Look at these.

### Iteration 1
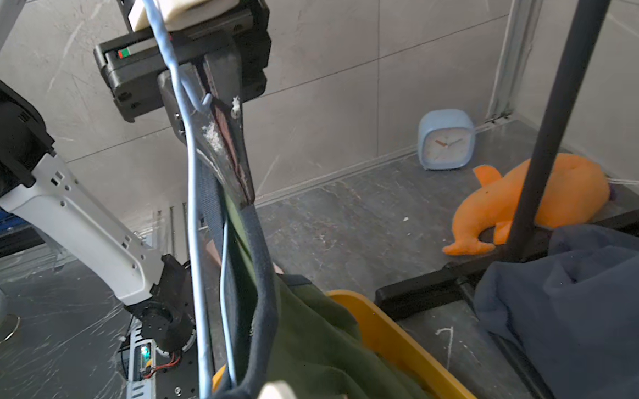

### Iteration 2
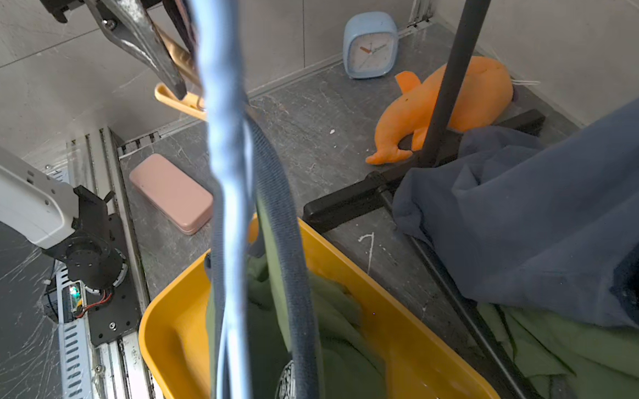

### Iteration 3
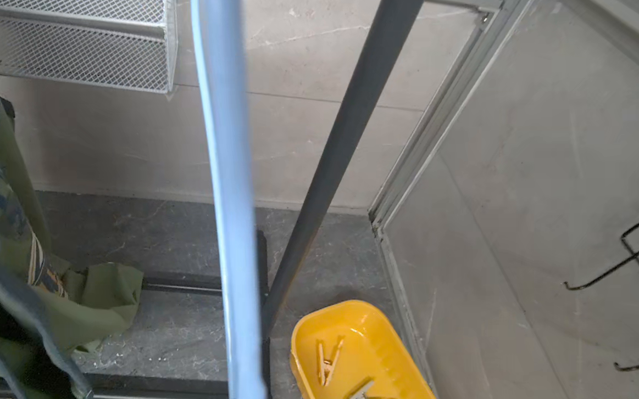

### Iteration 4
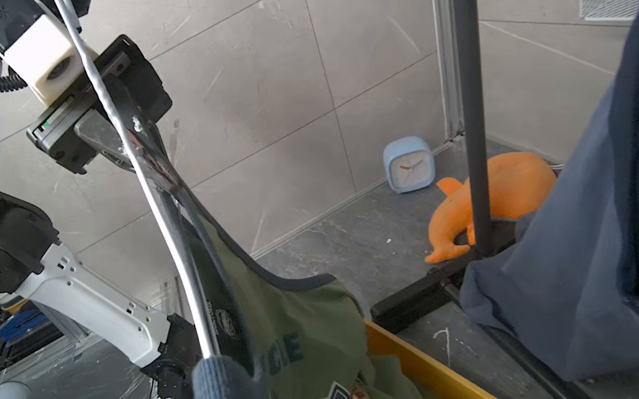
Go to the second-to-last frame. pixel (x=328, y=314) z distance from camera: 58.5 centimeters
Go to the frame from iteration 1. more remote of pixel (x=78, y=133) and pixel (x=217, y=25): Pixel (x=78, y=133)
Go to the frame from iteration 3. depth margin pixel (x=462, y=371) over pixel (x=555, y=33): 9.7 centimeters
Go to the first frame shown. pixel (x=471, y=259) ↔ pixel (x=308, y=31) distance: 43.9 centimeters
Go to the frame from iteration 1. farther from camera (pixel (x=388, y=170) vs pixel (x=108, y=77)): Pixel (x=388, y=170)
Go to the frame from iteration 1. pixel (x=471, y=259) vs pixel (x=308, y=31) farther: Pixel (x=308, y=31)
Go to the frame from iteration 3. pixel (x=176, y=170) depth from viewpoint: 67.3 centimeters
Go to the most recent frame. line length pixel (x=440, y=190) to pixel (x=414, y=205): 5.9 centimeters
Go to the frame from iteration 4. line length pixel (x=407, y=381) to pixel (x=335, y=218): 43.5 centimeters
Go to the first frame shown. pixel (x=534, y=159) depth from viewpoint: 47.1 centimeters
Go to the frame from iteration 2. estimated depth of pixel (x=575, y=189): 23.7 centimeters
